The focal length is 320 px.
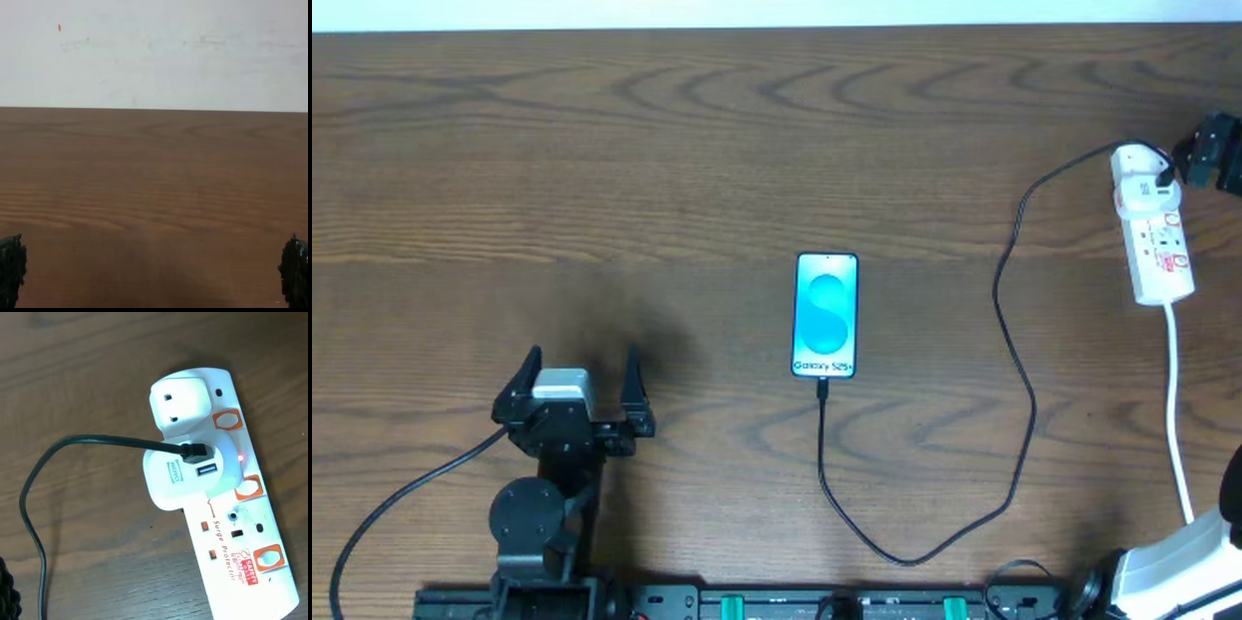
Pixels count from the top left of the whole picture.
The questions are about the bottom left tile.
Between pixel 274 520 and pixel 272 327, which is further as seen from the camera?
pixel 272 327

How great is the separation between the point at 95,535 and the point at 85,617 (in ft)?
0.253

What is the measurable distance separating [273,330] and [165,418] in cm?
12.5

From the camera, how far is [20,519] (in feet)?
1.087

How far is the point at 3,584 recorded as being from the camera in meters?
0.093

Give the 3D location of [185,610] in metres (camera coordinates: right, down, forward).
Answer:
(0.028, 0.126, 0.281)

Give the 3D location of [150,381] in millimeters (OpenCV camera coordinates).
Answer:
(-4, -80, 304)

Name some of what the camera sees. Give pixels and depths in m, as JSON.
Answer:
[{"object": "socket strip", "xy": [235, 540], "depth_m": 0.247}, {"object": "white plug", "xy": [182, 471], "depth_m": 0.229}]

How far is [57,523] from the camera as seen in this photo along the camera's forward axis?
1.050 feet

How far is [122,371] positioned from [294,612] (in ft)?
0.857

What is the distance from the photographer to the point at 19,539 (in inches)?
13.00

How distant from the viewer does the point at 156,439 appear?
0.980ft

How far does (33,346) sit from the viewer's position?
341 mm

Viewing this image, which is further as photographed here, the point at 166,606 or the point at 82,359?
the point at 82,359

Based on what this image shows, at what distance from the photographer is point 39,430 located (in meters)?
0.332

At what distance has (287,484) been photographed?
10.48 inches

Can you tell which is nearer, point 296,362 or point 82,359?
point 296,362

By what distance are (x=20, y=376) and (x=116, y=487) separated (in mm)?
160
